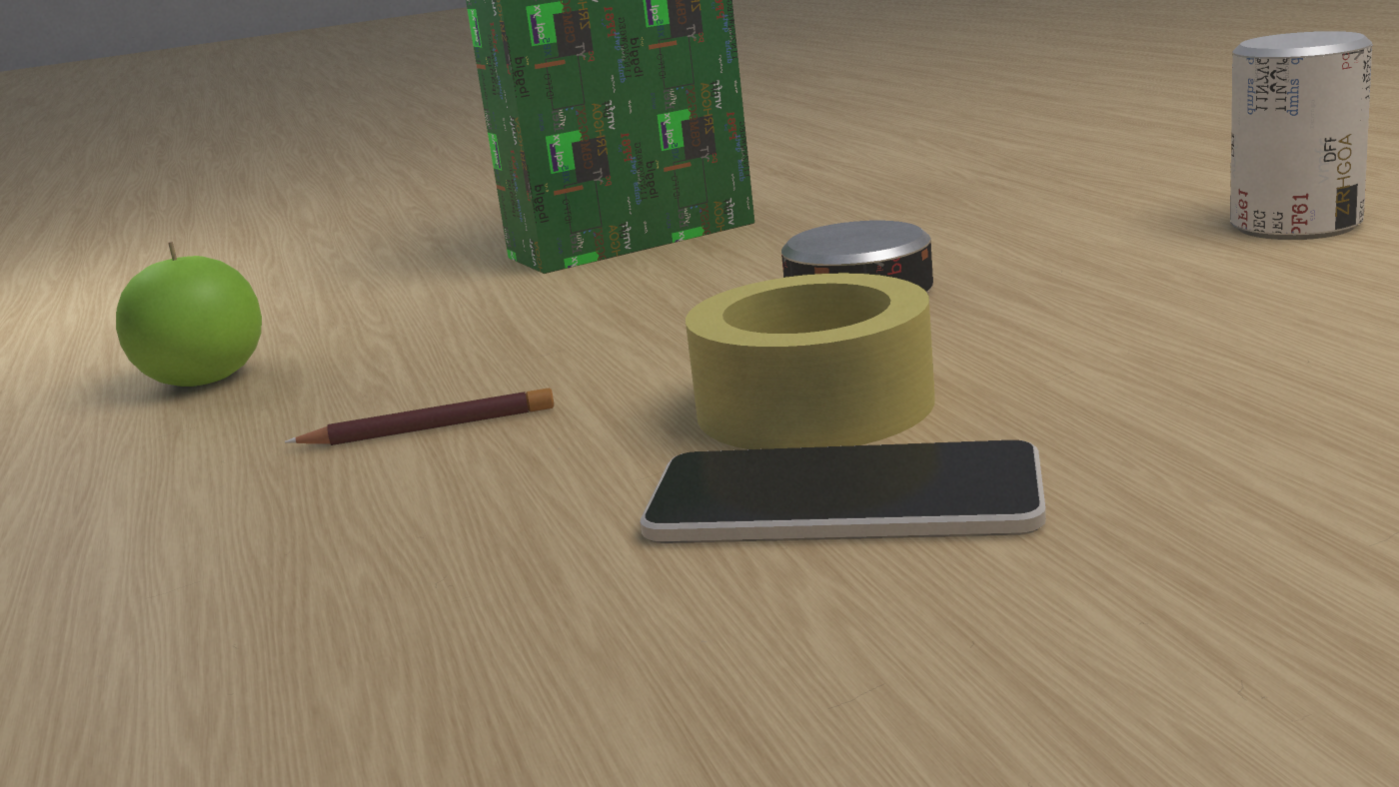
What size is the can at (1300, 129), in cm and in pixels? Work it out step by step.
Physical size ≈ 11.8 cm
Edge pixels: (1299, 239), (1302, 32)
Size in pixels = √((1302 − 1299)² + (239 − 32)²) = 207 px
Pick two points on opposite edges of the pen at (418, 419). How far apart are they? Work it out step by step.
Physical size ≈ 12.9 cm
Edge pixels: (285, 442), (553, 397)
Size in pixels = √((553 − 285)² + (442 − 397)²) = 272 px
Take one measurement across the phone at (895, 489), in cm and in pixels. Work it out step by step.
Physical size ≈ 14.9 cm
Edge pixels: (652, 496), (1042, 486)
Size in pixels = √((1042 − 652)² + (496 − 486)²) = 390 px
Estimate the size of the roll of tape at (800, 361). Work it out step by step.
Physical size ≈ 10.5 cm
Edge pixels: (691, 368), (931, 354)
Size in pixels = √((931 − 691)² + (368 − 354)²) = 240 px
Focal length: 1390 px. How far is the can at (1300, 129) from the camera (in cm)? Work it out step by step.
Distance from the camera = focal length × physical size ÷ size in pixels = 1390 × 11.8 ÷ 207 = 79.2 cm
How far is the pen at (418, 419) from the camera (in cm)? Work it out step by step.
Distance from the camera = focal length × physical size ÷ size in pixels = 1390 × 12.9 ÷ 272 = 65.9 cm
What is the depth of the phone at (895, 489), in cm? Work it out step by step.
Distance from the camera = focal length × physical size ÷ size in pixels = 1390 × 14.9 ÷ 390 = 53.1 cm
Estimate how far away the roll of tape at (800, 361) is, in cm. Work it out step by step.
Distance from the camera = focal length × physical size ÷ size in pixels = 1390 × 10.5 ÷ 240 = 60.8 cm
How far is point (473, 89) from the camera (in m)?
2.017
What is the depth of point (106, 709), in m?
0.456
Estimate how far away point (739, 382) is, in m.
0.595
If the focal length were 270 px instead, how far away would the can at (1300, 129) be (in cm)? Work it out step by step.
Distance from the camera = focal length × physical size ÷ size in pixels = 270 × 11.8 ÷ 207 = 15.4 cm
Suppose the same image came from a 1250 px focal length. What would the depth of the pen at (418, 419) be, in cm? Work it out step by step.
Distance from the camera = focal length × physical size ÷ size in pixels = 1250 × 12.9 ÷ 272 = 59.3 cm
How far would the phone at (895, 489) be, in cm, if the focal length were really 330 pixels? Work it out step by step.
Distance from the camera = focal length × physical size ÷ size in pixels = 330 × 14.9 ÷ 390 = 12.6 cm
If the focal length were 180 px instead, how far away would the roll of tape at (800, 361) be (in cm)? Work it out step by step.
Distance from the camera = focal length × physical size ÷ size in pixels = 180 × 10.5 ÷ 240 = 7.9 cm
